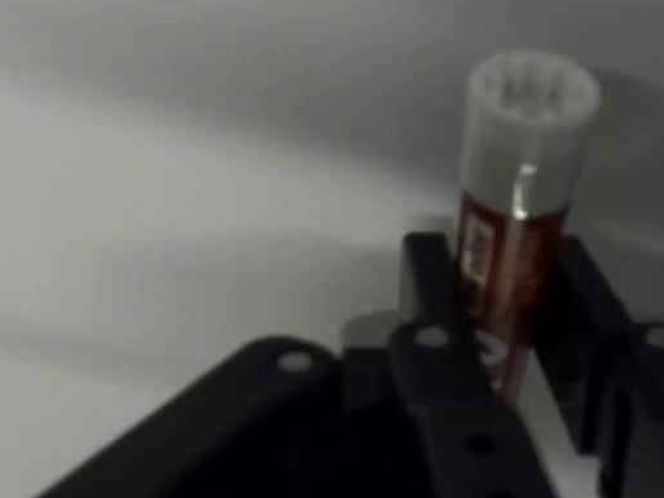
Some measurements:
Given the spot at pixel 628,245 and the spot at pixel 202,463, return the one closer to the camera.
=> spot at pixel 202,463
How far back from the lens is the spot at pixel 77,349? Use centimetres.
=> 20.3
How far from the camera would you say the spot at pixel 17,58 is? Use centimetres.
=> 16.5
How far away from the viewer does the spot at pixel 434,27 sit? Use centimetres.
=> 16.1
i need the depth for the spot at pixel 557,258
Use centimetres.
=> 15.5
